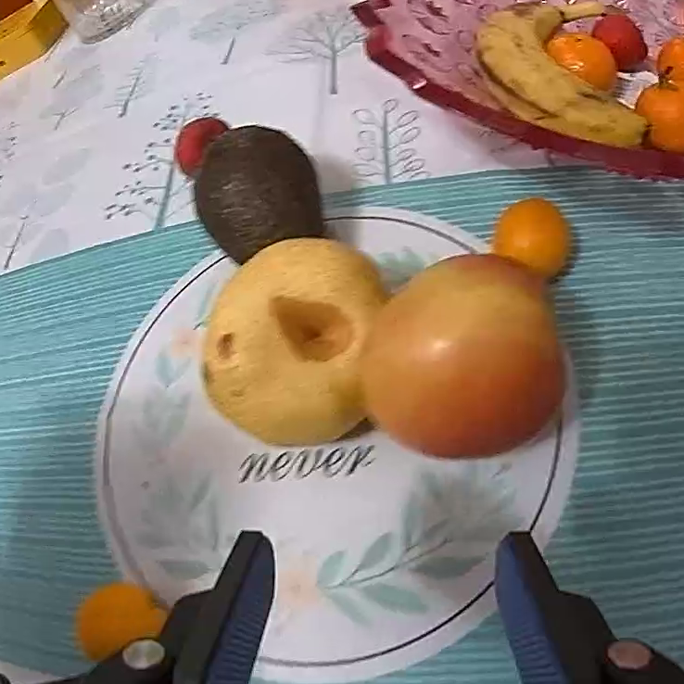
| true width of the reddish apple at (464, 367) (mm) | 58 |
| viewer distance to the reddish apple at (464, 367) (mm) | 148 |
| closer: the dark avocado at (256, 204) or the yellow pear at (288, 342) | yellow pear |
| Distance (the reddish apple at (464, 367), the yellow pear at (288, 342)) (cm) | 5.8 |
